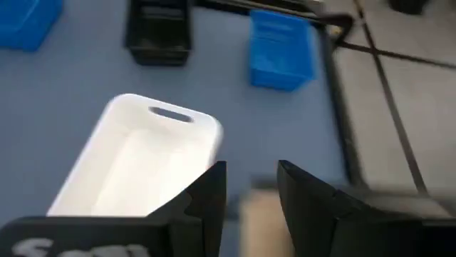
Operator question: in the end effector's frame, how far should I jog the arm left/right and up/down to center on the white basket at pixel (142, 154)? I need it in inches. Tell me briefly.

You'd move 5.5 inches left and 4.0 inches down.

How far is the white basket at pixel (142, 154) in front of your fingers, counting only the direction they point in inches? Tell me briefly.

Roughly 8.4 inches ahead of the tips.

